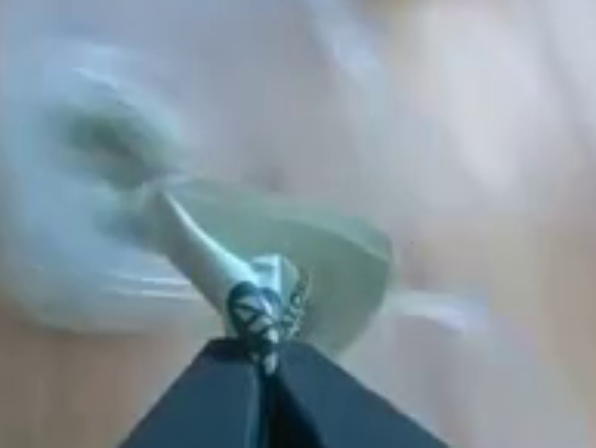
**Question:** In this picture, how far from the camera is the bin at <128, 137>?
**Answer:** 9 inches

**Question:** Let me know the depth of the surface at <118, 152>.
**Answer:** 9 inches

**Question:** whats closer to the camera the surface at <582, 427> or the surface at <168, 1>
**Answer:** the surface at <168, 1>

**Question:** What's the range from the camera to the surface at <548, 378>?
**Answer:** 12 inches

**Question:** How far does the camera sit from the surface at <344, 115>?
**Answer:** 9 inches

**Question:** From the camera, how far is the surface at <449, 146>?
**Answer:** 13 inches

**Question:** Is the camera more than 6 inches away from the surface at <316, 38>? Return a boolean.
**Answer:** true

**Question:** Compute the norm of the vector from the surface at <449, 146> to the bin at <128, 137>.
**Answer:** 5 inches

